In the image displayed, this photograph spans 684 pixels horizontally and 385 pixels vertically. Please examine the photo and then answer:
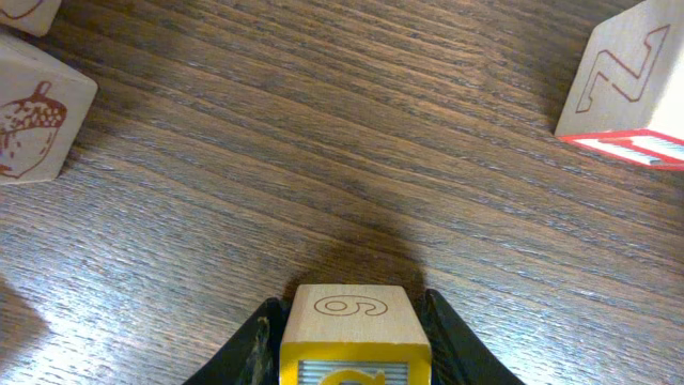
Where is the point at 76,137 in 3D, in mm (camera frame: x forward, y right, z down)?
(96, -74, -16)

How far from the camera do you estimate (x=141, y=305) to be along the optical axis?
0.102 meters

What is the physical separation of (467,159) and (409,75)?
2.9cm

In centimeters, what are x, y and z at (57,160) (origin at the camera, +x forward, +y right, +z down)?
(9.3, -7.7, -0.9)

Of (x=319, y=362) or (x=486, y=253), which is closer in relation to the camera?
(x=319, y=362)

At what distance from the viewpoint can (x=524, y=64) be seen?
0.096 meters

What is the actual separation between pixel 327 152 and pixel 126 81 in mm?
59

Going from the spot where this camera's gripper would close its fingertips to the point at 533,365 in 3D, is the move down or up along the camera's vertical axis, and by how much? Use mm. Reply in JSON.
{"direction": "down", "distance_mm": 19}

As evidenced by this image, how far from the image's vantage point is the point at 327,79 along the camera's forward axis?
0.096 meters

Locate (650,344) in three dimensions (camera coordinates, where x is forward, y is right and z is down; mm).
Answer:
(105, 94, 46)

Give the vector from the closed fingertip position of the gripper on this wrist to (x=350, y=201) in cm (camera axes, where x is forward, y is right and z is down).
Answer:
(0.4, 0.3, -3.1)

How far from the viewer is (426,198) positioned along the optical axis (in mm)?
99

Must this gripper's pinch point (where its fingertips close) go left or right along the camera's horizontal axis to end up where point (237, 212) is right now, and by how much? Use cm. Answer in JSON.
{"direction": "left", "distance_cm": 2.9}

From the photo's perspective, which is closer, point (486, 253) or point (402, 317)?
point (402, 317)

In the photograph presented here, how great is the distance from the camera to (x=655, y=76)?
6.8cm

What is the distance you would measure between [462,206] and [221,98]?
74mm

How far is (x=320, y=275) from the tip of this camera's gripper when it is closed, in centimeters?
1.3

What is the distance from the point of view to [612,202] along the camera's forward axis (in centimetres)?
10.0

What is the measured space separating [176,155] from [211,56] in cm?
2.9

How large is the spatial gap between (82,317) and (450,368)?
4.09 inches

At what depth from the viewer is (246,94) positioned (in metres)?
0.096

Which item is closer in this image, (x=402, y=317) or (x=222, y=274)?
(x=402, y=317)

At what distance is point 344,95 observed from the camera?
0.096 m

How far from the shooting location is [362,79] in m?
0.096
